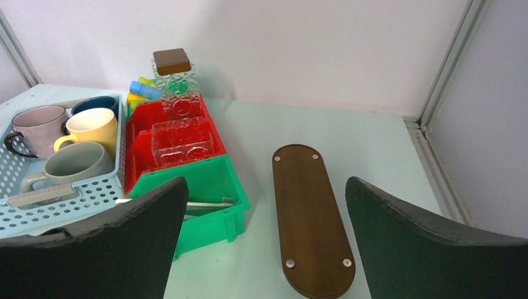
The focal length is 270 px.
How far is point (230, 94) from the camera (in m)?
0.781
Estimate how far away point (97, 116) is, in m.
0.512
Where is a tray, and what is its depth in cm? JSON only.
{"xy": [99, 189], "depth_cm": 42.8}
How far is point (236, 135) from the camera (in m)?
0.637
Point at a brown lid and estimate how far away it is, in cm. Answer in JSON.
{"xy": [171, 59], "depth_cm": 49.9}
